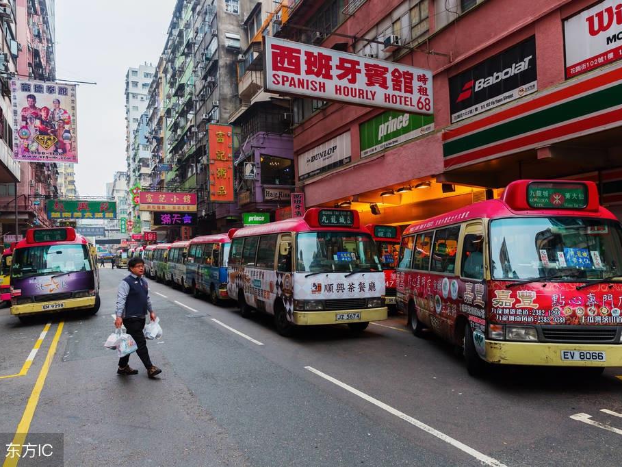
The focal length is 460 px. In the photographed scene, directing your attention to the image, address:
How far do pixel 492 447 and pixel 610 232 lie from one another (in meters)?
3.71

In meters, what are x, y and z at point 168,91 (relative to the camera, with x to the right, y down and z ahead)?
(-19.98, -19.97, 64.95)

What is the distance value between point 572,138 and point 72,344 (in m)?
12.0

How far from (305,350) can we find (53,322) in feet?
28.1

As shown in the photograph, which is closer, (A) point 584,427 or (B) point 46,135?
(A) point 584,427

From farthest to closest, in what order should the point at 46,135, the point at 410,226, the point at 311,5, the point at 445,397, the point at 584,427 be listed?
1. the point at 311,5
2. the point at 46,135
3. the point at 410,226
4. the point at 445,397
5. the point at 584,427

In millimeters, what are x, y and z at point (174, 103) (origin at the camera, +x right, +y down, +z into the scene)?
(-17381, -16501, 58735)

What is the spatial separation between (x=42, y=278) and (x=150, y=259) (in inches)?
874

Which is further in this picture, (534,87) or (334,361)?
(534,87)

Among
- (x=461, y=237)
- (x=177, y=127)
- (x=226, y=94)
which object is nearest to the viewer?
(x=461, y=237)

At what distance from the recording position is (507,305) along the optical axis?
5821 mm

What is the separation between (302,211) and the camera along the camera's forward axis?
990 inches

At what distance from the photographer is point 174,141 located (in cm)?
5785

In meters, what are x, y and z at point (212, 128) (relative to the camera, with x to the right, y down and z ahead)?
(-6.74, -7.20, 31.54)

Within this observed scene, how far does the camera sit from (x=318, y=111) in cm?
2373

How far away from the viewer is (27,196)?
36.0 m

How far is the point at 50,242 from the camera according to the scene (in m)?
13.4

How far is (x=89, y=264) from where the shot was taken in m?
13.6

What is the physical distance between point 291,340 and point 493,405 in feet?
16.5

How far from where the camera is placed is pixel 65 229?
1367cm

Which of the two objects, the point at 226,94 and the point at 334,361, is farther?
the point at 226,94

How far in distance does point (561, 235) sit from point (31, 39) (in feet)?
169

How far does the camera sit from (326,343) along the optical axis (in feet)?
31.0
